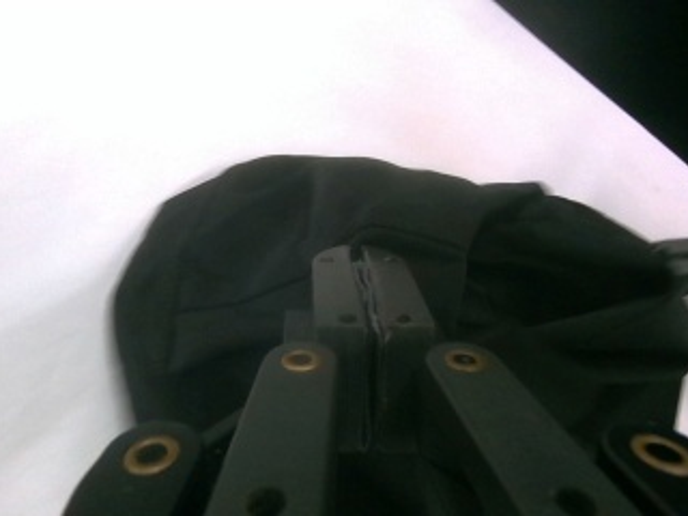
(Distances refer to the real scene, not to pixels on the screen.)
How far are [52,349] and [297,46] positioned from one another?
0.730ft

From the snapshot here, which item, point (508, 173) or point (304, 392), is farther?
point (508, 173)

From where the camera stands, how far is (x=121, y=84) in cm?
20.6

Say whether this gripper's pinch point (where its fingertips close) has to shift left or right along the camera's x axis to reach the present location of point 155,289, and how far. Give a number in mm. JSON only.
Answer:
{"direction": "left", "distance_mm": 68}

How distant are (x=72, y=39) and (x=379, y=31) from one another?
0.21 meters

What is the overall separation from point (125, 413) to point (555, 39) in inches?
22.02

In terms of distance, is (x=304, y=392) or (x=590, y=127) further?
(x=590, y=127)

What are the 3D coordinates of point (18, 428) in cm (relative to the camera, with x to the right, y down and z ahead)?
(-9.3, 4.9, 12.5)

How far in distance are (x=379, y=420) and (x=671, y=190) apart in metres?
0.43

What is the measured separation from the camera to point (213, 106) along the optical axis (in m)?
0.23

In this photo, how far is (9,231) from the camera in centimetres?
15.1

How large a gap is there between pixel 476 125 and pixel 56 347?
0.28m

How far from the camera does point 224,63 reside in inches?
9.64

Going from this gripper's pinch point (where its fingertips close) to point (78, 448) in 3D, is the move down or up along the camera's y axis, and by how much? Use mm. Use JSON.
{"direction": "down", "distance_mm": 48}

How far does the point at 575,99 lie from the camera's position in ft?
1.38

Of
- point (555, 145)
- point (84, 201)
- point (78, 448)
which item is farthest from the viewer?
point (555, 145)

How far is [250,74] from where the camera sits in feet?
0.82

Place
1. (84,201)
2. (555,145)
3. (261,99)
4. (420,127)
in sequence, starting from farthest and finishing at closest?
1. (555,145)
2. (420,127)
3. (261,99)
4. (84,201)

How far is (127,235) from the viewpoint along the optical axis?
0.559 ft

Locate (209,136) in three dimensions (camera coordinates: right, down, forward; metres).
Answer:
(-0.063, -0.057, 0.214)

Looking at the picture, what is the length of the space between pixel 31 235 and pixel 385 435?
0.465ft

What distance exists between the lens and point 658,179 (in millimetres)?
410

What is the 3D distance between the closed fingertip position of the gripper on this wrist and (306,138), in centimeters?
14.8

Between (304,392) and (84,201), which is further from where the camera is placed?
(84,201)

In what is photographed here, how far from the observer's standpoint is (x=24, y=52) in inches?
7.52

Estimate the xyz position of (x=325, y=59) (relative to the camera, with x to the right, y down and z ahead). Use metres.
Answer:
(-0.012, -0.123, 0.289)

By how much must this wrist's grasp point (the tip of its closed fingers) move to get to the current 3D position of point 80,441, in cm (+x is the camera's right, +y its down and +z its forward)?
(-7.8, 4.6, 1.7)
